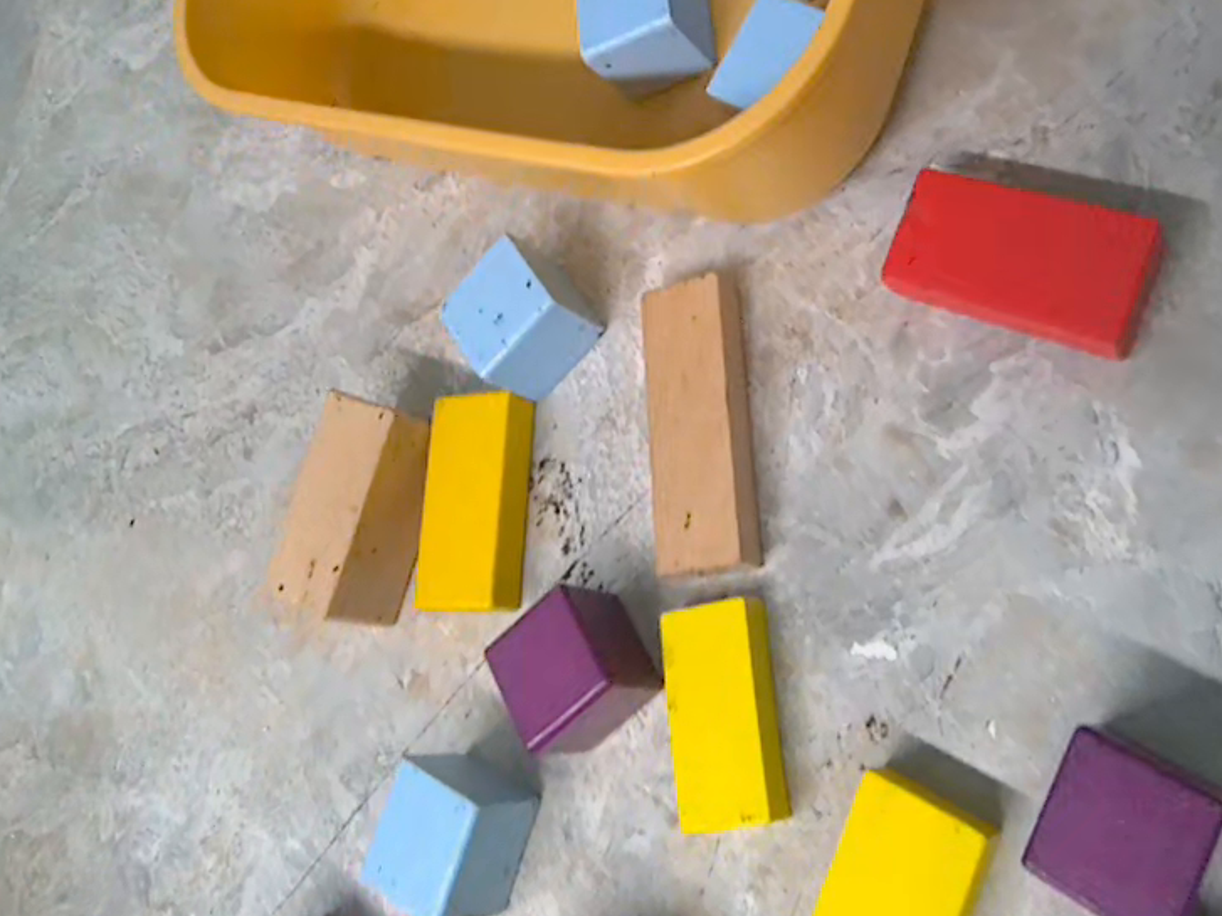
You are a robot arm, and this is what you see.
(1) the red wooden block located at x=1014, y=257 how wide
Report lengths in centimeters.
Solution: 3.2
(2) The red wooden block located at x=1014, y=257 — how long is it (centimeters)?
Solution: 5.9
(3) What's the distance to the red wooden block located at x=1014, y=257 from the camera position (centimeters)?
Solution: 27.2
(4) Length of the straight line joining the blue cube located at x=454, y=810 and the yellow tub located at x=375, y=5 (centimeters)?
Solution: 26.4
